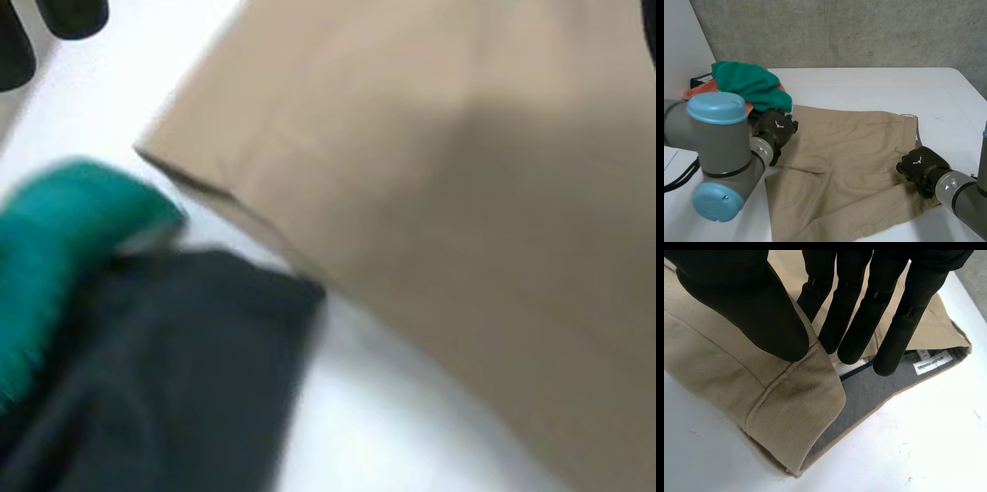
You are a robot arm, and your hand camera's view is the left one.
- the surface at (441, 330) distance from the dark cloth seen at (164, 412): 0.09 metres.
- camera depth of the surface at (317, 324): 0.27 metres.
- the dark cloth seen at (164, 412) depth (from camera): 0.24 metres.
